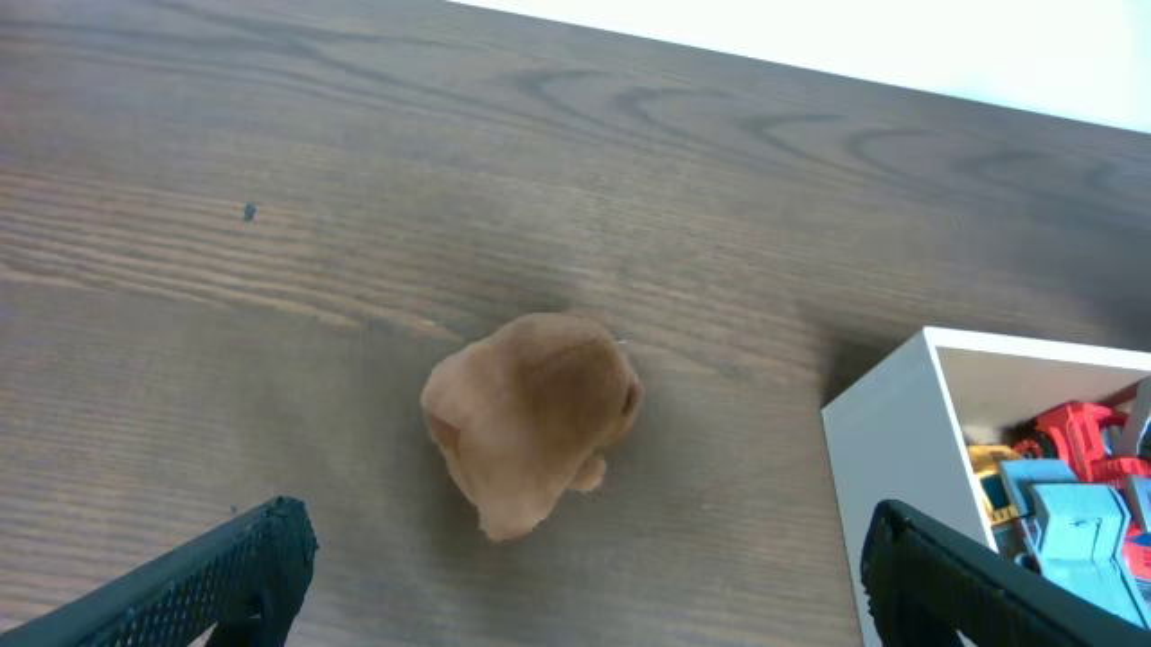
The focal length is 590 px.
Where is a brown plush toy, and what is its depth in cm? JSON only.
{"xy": [529, 401], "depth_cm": 25.4}
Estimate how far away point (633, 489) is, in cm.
32.2
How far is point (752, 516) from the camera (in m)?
0.323
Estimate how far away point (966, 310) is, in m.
0.426
